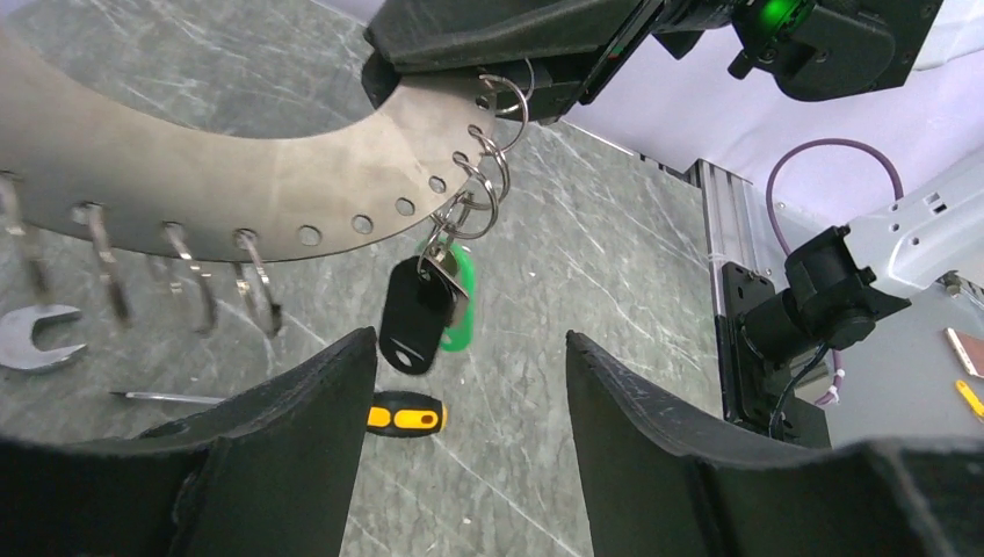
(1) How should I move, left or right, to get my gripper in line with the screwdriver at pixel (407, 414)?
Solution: Left, that's it.
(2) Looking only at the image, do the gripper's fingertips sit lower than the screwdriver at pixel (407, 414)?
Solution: No.
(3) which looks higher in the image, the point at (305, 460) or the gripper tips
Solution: The gripper tips are higher in the image.
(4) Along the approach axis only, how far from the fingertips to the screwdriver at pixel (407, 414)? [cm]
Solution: Around 5.8 centimetres forward.
